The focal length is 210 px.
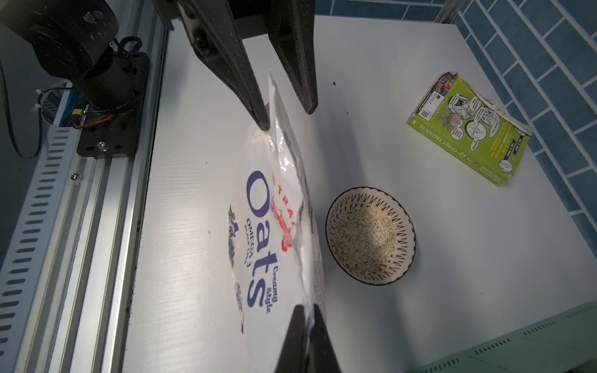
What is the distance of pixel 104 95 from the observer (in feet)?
0.972

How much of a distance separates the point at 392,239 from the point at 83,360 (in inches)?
14.94

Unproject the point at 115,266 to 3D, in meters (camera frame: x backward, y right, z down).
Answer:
(-0.259, -0.230, 0.085)

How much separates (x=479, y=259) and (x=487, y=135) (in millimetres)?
206

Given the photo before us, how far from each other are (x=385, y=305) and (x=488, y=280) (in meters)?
0.170

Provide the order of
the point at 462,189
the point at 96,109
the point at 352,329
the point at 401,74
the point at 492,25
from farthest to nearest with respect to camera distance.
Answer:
1. the point at 492,25
2. the point at 401,74
3. the point at 462,189
4. the point at 96,109
5. the point at 352,329

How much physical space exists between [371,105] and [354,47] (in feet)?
0.525

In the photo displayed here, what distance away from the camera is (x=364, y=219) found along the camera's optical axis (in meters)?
0.292

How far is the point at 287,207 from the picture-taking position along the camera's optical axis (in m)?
0.101

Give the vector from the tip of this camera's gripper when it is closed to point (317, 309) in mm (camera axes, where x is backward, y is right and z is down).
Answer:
(13, 6, -8)

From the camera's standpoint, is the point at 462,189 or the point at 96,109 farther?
the point at 462,189

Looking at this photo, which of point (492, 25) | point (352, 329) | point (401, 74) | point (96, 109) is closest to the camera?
point (352, 329)

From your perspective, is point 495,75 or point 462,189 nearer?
point 462,189

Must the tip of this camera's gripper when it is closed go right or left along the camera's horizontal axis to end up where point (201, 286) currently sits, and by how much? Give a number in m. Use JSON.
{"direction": "left", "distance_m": 0.126}

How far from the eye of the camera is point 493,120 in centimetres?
38.5

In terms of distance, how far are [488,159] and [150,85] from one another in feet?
1.937

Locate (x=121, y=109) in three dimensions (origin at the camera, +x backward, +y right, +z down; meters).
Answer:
(-0.320, -0.276, -0.120)

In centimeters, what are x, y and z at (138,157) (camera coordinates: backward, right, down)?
(-31.0, -24.1, -5.0)

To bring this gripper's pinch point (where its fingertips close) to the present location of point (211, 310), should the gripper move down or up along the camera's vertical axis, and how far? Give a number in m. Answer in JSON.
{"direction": "down", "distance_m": 0.082}

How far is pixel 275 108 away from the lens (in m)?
0.124

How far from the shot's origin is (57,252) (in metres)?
0.257

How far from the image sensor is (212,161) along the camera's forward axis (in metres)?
0.326

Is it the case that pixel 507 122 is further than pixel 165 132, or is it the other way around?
pixel 507 122

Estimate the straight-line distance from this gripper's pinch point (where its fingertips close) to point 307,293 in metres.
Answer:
0.019

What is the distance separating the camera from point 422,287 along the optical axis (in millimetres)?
295

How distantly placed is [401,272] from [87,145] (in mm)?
459

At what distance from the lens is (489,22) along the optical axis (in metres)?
0.517
